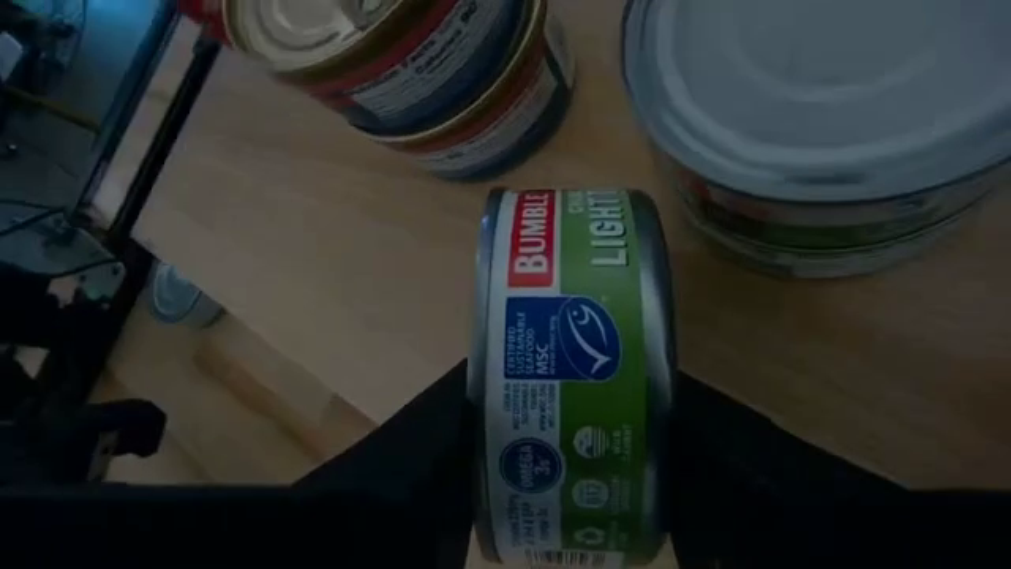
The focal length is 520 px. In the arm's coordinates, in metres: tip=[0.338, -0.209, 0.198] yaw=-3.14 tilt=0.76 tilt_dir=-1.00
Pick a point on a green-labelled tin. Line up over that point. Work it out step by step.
Green-labelled tin: pixel (577, 364)
Where the gripper would land: (559, 374)
Gap right in the image ≈ 0.015 m
Gap up in the image ≈ -0.001 m
Image right, in the arm's axes = (cos(yaw), sin(yaw)) = (cos(-3.14), sin(-3.14)) = (-1.000, -0.002)
Image up, in the arm's axes = (-sin(yaw), cos(yaw)) = (0.002, -1.000)
Move = gap right × image right + gap up × image up = 0.015 × (-1.000, -0.002) + (-0.001) × (0.002, -1.000) = (-0.015, 0.001) m
Goal = tip + move = (0.338, -0.209) + (-0.015, 0.001) = (0.323, -0.208) m
Length of the move = √((-0.015)² + 0.001²) = 0.015 m
Already lined up (within 0.02 m)? 0.015 < 0.02, so yes
